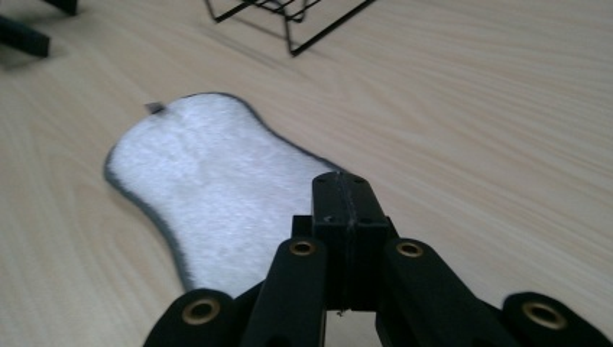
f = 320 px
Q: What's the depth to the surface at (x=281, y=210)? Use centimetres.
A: about 17.1 centimetres
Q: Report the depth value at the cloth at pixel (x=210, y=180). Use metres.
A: about 0.189 metres
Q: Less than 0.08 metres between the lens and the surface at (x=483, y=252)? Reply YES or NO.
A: NO
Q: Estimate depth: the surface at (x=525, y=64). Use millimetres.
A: about 228 millimetres
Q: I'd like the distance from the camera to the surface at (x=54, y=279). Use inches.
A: about 6.4 inches
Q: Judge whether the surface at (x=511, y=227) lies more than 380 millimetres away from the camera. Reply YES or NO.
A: NO
